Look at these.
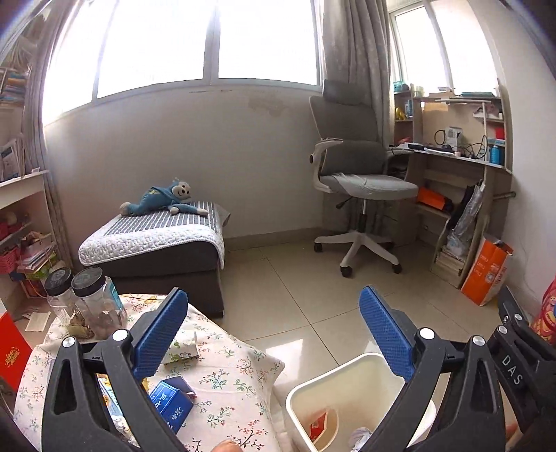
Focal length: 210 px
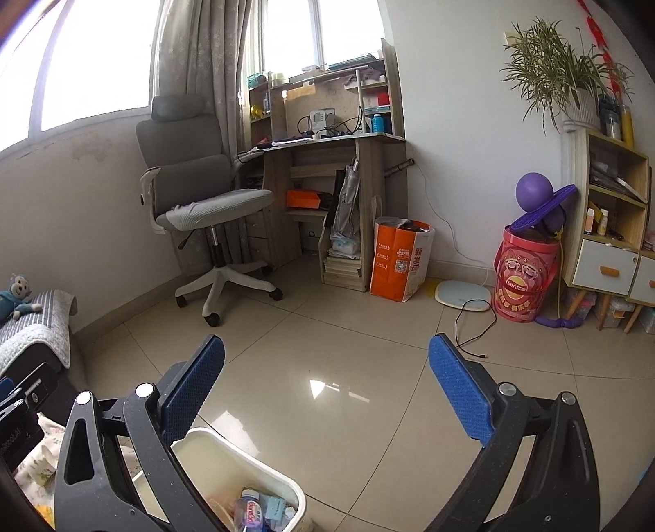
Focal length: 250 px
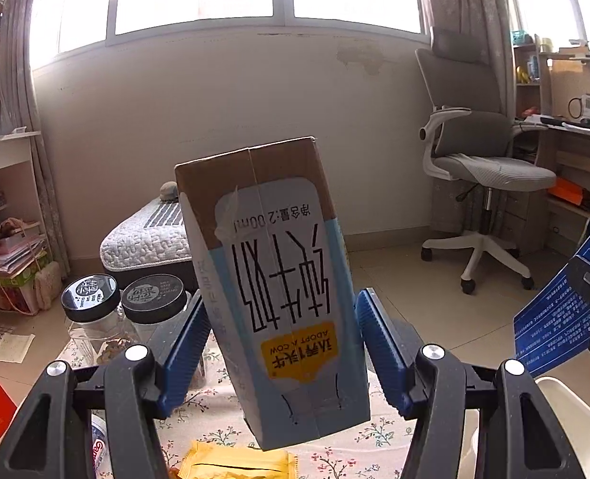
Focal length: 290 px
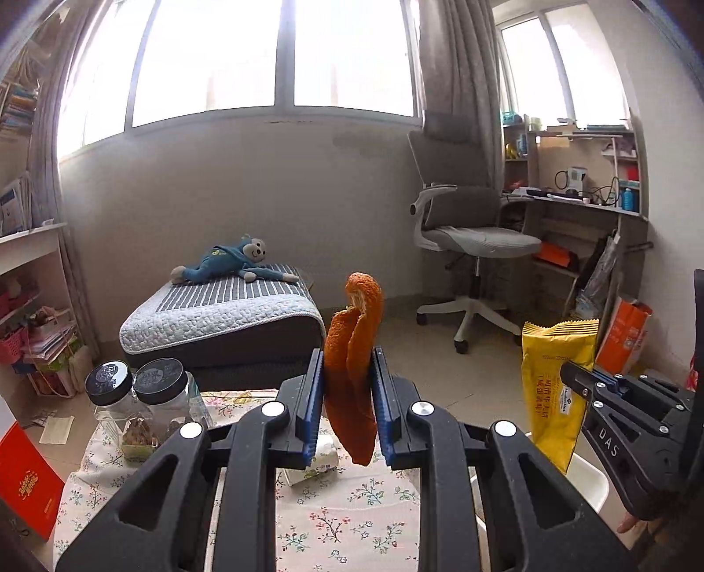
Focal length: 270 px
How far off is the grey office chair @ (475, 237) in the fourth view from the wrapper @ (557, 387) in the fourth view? 34.8 inches
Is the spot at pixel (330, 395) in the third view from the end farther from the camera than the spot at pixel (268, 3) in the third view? nope
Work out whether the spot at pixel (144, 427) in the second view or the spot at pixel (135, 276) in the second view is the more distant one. the spot at pixel (135, 276) in the second view
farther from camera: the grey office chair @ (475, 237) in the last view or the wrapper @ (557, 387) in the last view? the grey office chair
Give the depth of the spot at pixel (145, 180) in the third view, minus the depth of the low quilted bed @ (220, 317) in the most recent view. 20.0 inches
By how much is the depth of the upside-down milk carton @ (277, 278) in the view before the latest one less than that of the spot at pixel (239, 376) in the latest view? 22.0 inches
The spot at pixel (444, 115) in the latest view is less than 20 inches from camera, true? nope
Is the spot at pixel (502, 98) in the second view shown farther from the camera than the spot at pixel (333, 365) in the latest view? yep
